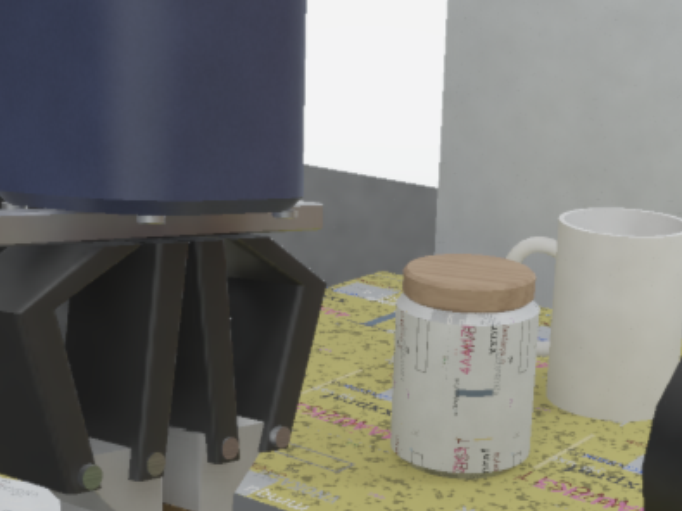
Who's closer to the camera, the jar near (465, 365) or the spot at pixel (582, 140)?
jar near (465, 365)
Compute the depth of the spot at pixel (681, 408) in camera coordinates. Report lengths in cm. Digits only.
49.1
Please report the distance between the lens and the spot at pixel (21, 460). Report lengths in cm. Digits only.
26.0
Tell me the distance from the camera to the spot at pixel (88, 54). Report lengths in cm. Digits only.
24.9
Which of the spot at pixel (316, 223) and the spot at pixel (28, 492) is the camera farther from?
spot at pixel (28, 492)
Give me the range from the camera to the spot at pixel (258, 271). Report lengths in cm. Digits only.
29.5
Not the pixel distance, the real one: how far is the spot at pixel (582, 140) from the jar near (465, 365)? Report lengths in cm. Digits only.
45.6
